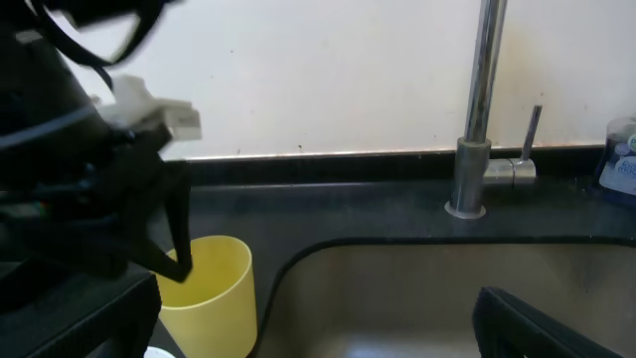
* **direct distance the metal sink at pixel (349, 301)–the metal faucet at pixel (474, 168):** 21.4 cm
